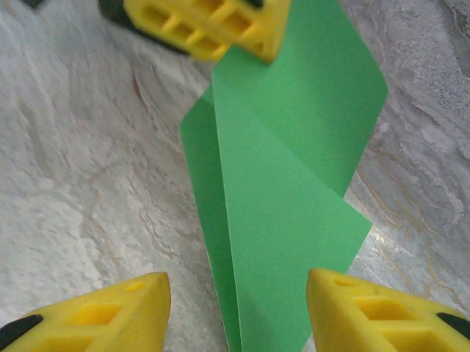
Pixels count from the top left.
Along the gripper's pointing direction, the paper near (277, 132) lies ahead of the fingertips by 51 mm.
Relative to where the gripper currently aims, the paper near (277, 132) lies 17 mm right and 36 mm up.
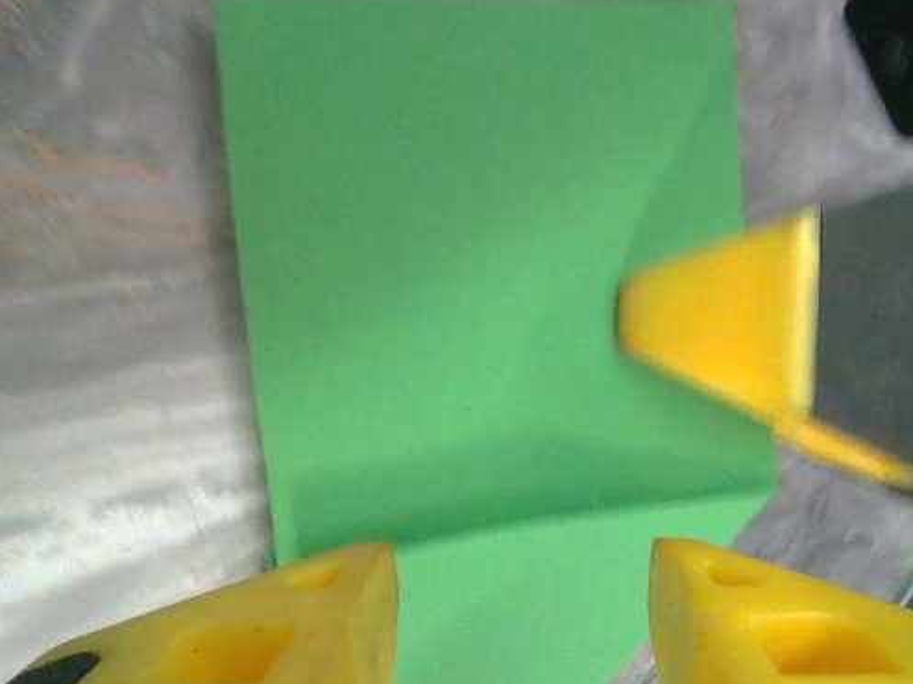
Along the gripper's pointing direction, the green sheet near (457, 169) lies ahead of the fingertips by 68 mm.
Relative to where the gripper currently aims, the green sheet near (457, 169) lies 12 mm left and 36 mm up.
